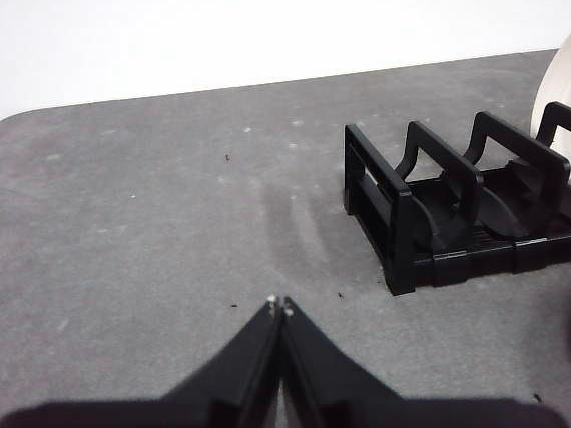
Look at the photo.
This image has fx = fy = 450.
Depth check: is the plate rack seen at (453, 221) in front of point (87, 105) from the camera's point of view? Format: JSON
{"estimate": true}
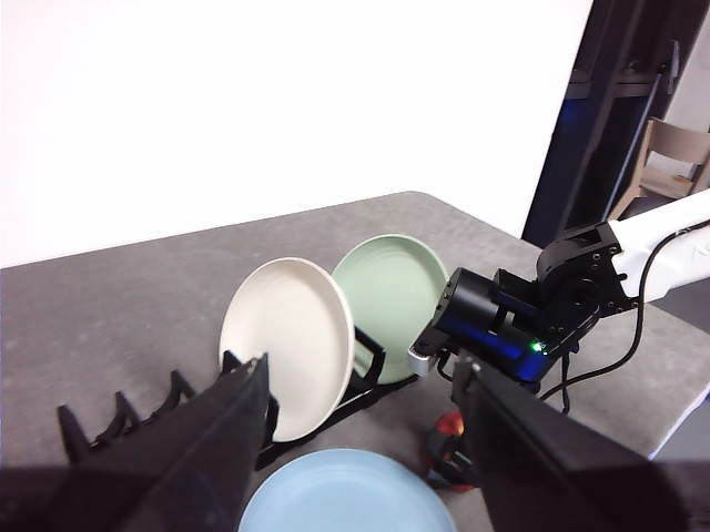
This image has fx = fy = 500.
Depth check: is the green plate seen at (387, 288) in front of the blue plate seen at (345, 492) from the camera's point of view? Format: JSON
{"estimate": false}
